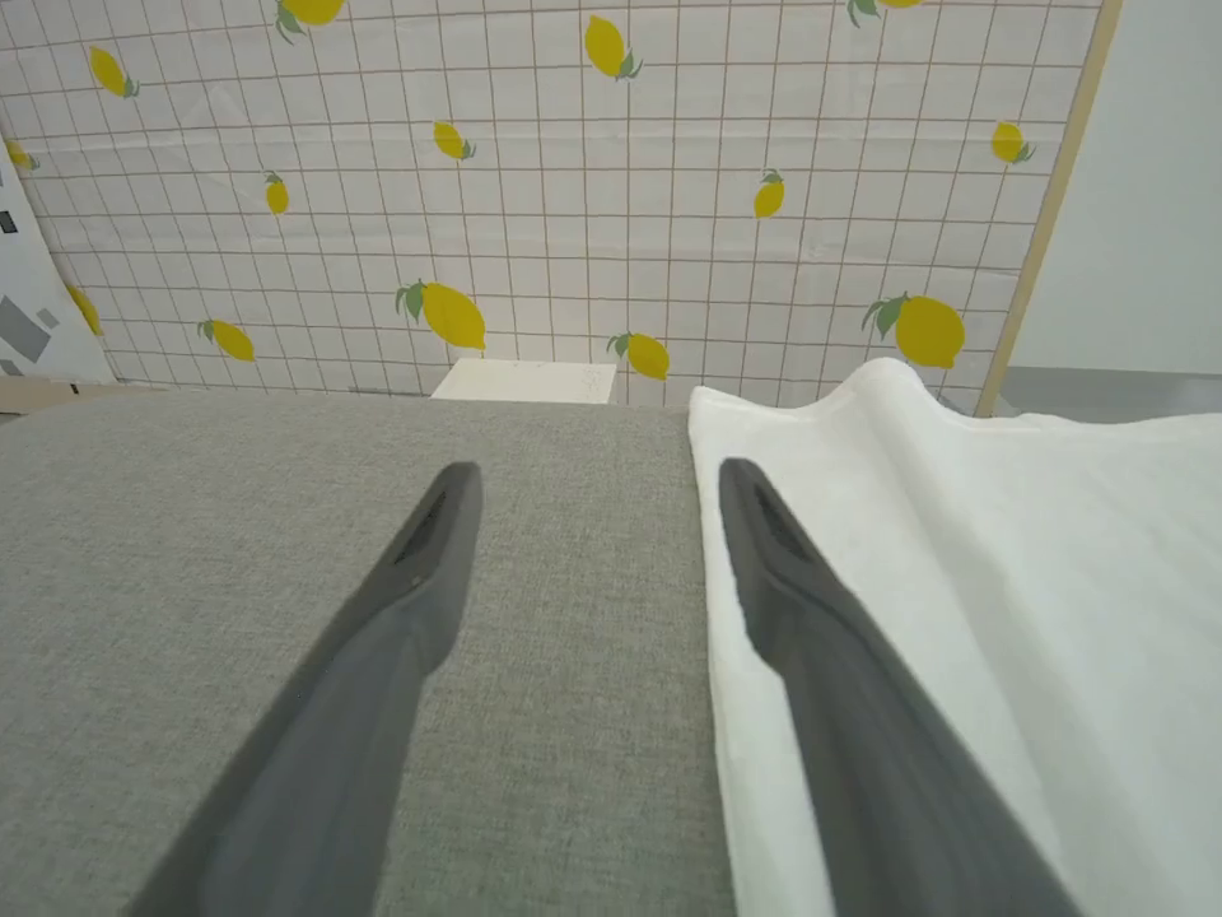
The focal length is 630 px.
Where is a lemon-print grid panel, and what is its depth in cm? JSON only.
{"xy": [553, 191], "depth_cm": 72.8}
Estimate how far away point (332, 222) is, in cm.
78.9
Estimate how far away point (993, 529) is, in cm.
21.4
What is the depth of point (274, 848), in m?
0.05
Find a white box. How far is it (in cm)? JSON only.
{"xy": [526, 381], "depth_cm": 81.6}
